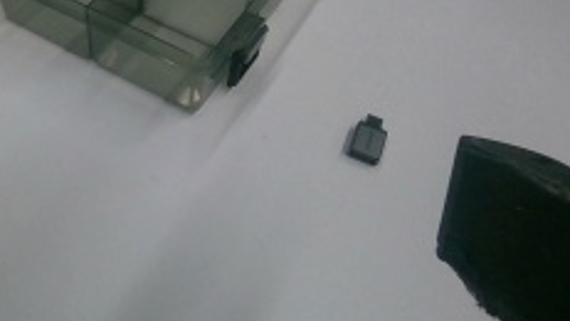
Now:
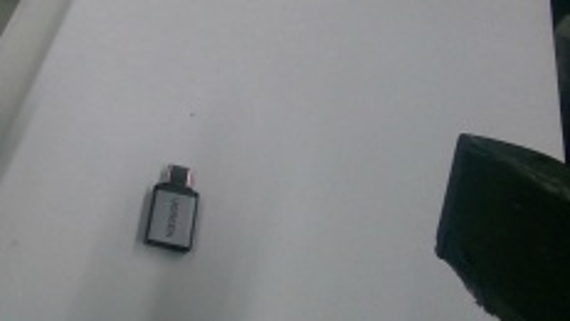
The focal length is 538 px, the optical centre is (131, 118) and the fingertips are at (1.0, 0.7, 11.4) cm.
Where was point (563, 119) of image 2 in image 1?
out of view
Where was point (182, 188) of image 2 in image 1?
[377, 127]
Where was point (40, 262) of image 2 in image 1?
[279, 149]
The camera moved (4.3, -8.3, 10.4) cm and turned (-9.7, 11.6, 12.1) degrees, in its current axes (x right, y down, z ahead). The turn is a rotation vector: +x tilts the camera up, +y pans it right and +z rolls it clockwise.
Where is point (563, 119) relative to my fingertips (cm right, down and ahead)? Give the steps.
Match in image 1: out of view, so can't triangulate
Depth by eye ≈ 25.3 cm
Right of the camera ≈ 20.6 cm
Down from the camera ≈ 0.0 cm
Offset = (right, down, depth) − fingertips = (20.6, 0.0, 25.3) − (1.0, 0.7, 11.4) = (19.6, -0.7, 13.9) cm
Would the fingertips close on that exact spot? no
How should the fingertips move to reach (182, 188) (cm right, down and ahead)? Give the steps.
Match in image 1: (377, 127)
Lens distortion: small
Without the rotation = (377, 127) rotated by (9.7, -11.6, -12.1) degrees = (246, 0)
Parallax in y = 0 − 188 = -188 px
Pixels from centre = 0 − 118 = -118 px
Depth = (focal length × move down − pixels from centre × move ahead) / parallax = (538 × (-8.3) − (-118) × 10.4) / (-188) = (-4465.4 − (-1227.2)) / (-188) = -3238.2 / (-188) = 17.2 cm
Right of the camera = (x − centre x) × depth / focal length = (182 − 131) × 17.2 / 538 = 1.6 cm
Down from the camera = (y − centre y) × depth / focal length = (188 − 118) × 17.2 / 538 = 2.2 cm
Offset = (right, down, depth) − fingertips = (1.6, 2.2, 17.2) − (1.0, 0.7, 11.4) = (0.6, 1.5, 5.8) cm
Would the fingertips close on that exact spot? no
